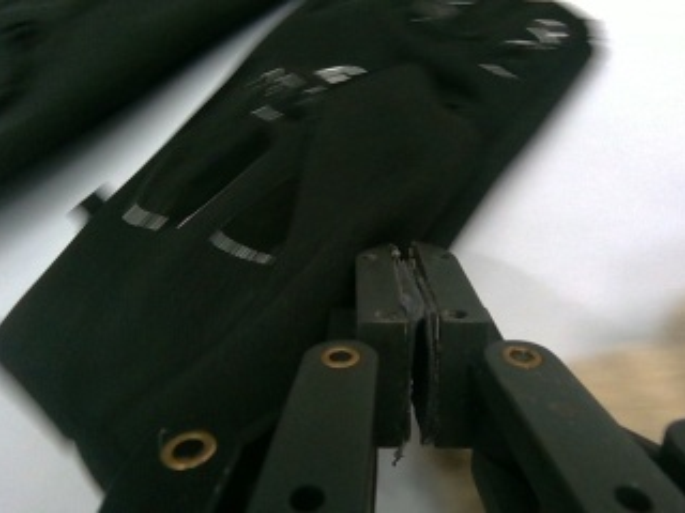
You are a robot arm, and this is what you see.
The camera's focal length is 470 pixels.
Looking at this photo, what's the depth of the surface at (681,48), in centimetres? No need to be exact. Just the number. 16
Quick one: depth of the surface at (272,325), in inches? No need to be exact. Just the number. 4
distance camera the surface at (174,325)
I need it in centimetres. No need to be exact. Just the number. 11
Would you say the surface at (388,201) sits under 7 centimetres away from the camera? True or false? False.
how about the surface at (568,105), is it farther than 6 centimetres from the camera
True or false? True.
